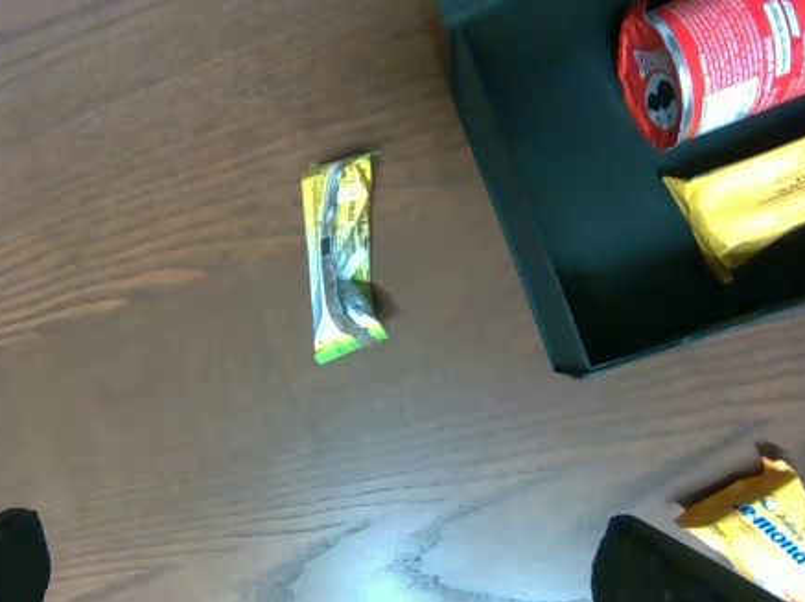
Input: What lateral offset separates the green packet at (338, 183) from the gripper's fingertips? Tell me briefly.
Output: Looks like 0.013 meters right.
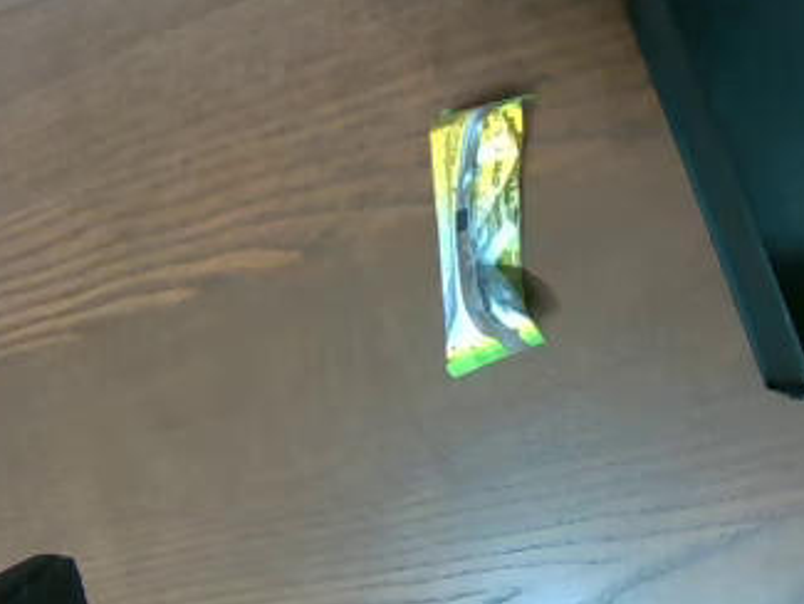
Input: What lateral offset separates the green packet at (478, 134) from the gripper's fingertips? Tell me briefly.
Output: Looks like 0.013 meters right.
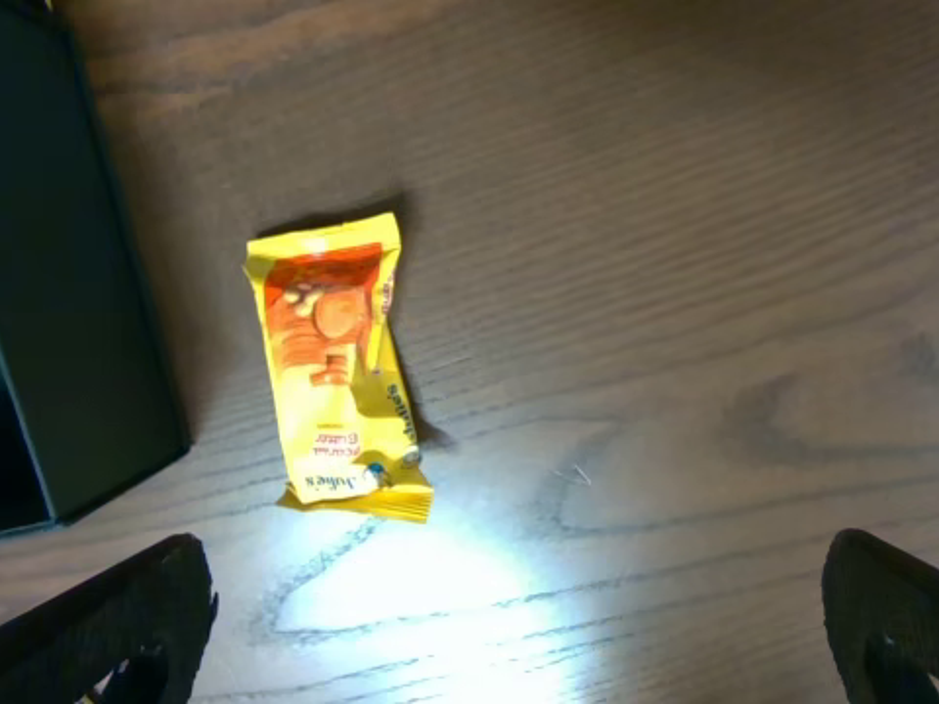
Input: What lateral offset separates the box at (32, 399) from the gripper's fingertips? Tell me briefly.
Output: Looks like 0.148 meters left.
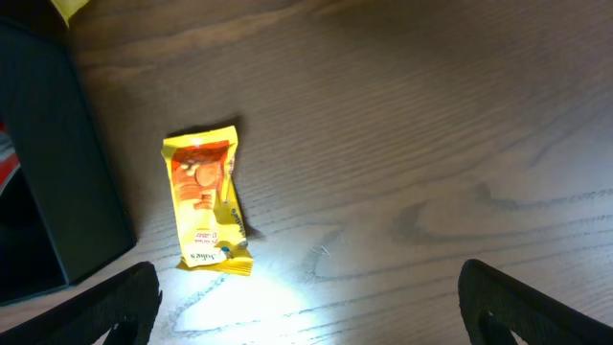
Input: What lateral offset separates the yellow snack packet at (198, 153) from the gripper's fingertips? Tell me briefly.
Output: Looks like 0.085 meters left.
